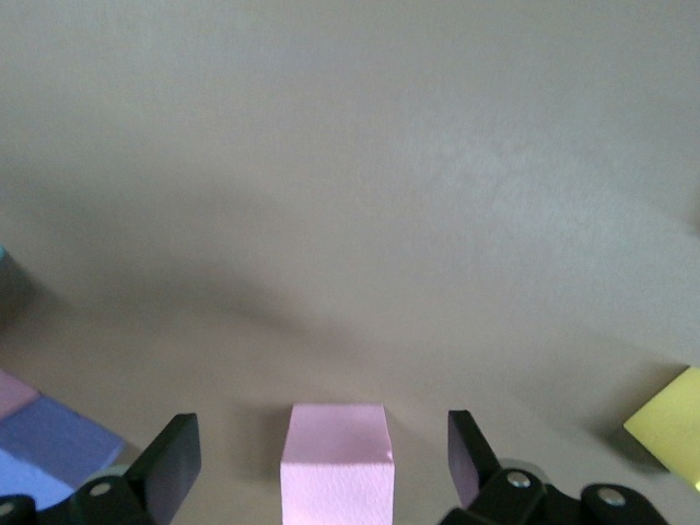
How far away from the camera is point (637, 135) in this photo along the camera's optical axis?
25.4 centimetres

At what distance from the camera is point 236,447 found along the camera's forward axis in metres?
0.284

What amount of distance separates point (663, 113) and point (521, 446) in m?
0.231

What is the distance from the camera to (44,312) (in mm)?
262

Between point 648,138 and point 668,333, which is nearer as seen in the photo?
point 648,138

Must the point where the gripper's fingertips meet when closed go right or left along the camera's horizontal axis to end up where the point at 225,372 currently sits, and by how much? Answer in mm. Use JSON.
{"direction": "left", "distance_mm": 71}

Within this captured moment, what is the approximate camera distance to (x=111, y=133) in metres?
0.244

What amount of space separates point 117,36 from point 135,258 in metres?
0.126

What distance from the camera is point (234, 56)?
239 millimetres

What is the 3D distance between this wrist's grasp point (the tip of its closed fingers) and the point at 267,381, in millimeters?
121

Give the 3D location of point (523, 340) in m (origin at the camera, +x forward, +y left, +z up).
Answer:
(0.276, -0.112, -0.050)

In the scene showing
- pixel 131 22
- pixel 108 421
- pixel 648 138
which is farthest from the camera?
pixel 108 421

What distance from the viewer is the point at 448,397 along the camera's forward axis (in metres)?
0.281

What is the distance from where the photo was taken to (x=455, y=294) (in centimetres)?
26.9

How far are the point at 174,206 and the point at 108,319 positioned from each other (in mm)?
85

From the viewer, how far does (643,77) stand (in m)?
0.248

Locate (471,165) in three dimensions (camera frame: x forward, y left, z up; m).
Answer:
(0.254, -0.072, 0.059)

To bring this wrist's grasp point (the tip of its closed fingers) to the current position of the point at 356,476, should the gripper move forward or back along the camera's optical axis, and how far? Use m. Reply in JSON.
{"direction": "forward", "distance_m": 0.055}

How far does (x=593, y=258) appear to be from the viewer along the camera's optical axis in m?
0.267

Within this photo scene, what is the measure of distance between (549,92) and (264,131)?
0.170m

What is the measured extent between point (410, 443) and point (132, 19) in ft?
1.015

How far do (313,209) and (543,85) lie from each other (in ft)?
0.505

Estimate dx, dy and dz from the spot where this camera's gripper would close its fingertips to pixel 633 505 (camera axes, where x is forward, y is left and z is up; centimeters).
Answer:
(-7.2, -7.3, 0.7)

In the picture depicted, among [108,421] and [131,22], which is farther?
[108,421]

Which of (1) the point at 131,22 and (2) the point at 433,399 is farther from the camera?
(2) the point at 433,399

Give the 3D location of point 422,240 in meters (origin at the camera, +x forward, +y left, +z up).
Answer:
(0.262, -0.043, 0.015)

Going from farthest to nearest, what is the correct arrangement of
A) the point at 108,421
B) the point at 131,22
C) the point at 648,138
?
the point at 108,421 → the point at 648,138 → the point at 131,22
